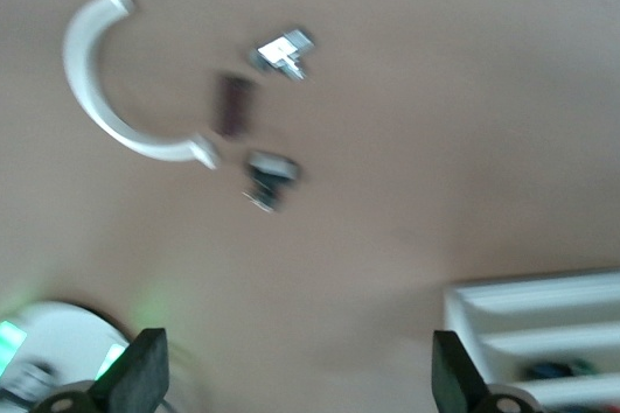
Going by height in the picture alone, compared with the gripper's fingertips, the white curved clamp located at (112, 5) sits higher.
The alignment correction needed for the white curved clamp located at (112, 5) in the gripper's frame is 0.189 m to the left and 0.205 m up.
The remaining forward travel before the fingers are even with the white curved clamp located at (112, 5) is 0.269 m.
